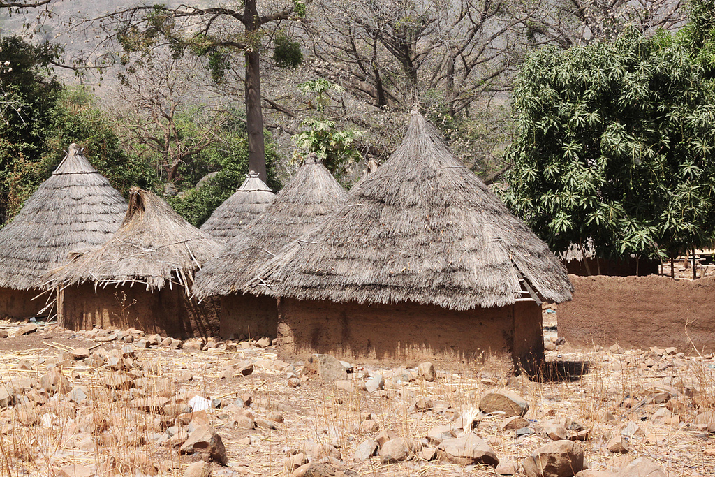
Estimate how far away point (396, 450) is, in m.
10.906
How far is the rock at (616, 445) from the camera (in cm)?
1130.5
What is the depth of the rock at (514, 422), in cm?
1284.4
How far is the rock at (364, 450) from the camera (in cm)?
1108.6
